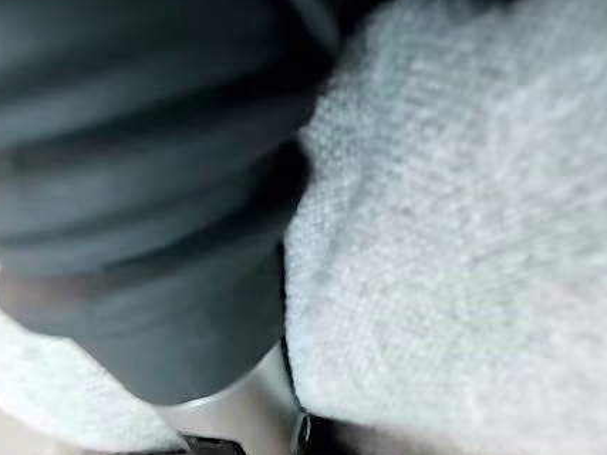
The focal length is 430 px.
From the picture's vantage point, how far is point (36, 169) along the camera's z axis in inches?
1.75

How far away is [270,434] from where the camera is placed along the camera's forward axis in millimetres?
78

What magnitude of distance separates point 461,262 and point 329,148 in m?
0.024

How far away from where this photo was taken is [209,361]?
6.5 centimetres

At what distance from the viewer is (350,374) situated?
0.069 m

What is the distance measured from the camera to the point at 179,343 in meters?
0.061

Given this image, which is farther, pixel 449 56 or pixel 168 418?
pixel 168 418

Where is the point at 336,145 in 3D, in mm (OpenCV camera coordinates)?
(5, -11, 62)

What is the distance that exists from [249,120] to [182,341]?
0.108 ft

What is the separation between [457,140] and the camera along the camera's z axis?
52mm

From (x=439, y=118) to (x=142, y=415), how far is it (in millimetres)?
81

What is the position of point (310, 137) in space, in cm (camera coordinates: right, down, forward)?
(0.1, -1.2, 6.1)

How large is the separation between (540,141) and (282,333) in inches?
1.90

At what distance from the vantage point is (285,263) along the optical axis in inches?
2.75

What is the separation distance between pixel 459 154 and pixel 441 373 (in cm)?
3.1

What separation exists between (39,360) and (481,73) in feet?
0.302

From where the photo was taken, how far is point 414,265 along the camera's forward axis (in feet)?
0.187

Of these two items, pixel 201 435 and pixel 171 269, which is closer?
pixel 171 269

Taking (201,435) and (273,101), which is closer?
(273,101)

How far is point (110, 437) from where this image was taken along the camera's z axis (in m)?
0.094

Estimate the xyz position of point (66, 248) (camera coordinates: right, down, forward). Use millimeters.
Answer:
(-26, 2, 50)
